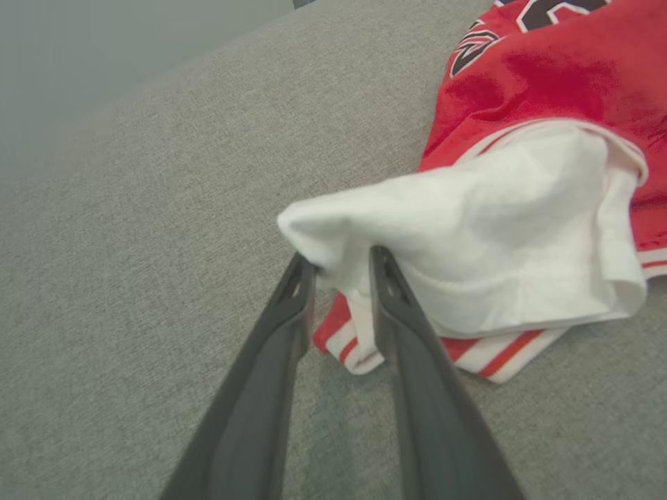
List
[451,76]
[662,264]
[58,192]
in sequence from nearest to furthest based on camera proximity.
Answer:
[662,264] → [451,76] → [58,192]

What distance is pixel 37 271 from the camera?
0.190 metres

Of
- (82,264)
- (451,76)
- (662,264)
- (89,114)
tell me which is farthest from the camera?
(89,114)

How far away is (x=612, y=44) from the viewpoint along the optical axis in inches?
5.17

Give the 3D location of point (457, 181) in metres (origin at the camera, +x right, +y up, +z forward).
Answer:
(0.035, 0.020, 0.096)

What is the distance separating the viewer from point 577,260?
11.1 cm

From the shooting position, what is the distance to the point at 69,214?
0.687ft

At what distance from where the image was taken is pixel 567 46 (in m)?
0.133

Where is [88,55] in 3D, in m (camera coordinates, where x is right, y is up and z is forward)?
(-0.368, 0.292, 0.485)

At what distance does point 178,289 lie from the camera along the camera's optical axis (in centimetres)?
16.3

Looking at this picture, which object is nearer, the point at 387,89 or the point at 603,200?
the point at 603,200

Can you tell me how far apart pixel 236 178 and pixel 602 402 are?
0.191 metres

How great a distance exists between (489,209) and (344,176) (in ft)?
0.303

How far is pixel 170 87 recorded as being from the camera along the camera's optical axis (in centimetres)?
27.3

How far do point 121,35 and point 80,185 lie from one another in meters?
0.416

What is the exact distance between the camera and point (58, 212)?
0.699 feet

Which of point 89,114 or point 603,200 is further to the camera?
point 89,114

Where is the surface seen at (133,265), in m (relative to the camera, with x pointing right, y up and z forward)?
(-0.105, -0.008, 0.176)

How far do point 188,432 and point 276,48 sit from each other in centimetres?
26.5

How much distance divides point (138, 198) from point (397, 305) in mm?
185

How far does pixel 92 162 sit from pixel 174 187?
8.9 centimetres

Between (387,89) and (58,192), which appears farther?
(58,192)

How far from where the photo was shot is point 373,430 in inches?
4.81
